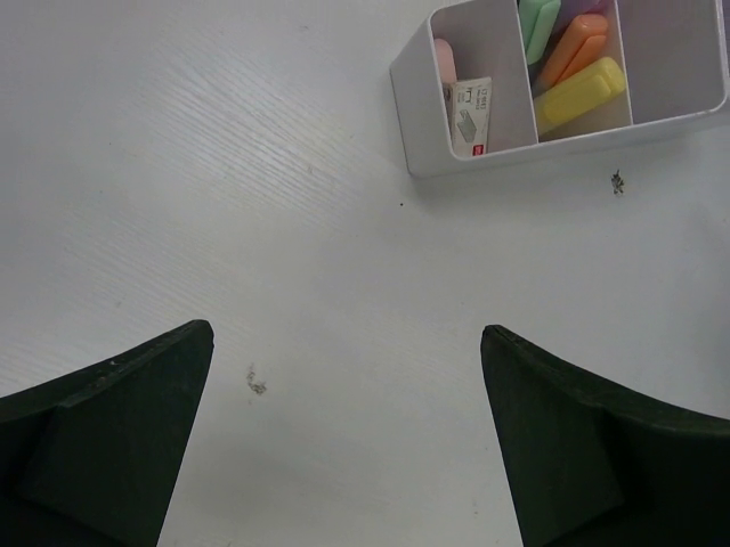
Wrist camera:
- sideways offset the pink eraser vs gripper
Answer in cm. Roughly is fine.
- Roughly 6 centimetres right.
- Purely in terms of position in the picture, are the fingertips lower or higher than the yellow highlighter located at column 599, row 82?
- The fingertips are lower in the picture.
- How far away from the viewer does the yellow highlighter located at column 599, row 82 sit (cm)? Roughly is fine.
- About 25 centimetres.
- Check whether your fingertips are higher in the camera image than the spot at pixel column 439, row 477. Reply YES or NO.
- YES.
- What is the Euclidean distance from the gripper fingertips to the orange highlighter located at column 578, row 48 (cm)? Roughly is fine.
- It's 23 centimetres.
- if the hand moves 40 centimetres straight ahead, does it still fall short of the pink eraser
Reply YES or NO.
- NO
